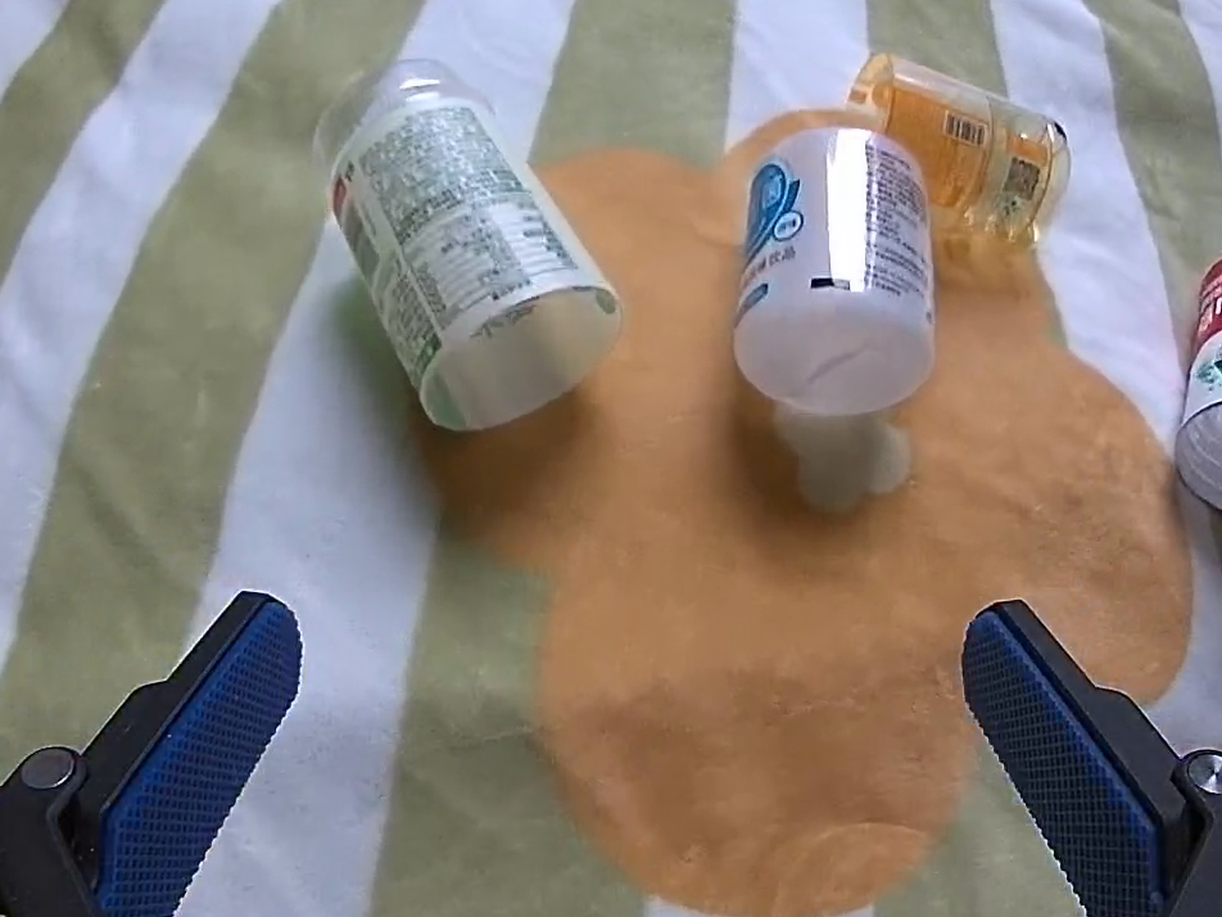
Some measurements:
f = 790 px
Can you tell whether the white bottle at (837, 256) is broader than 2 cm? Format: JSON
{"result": true}
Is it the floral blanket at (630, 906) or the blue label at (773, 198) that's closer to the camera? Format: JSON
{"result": "floral blanket"}
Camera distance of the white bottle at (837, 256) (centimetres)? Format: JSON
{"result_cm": 21.2}
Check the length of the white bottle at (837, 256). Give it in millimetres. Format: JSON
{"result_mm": 91}
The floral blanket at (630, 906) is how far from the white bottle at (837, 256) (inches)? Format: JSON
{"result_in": 7.4}
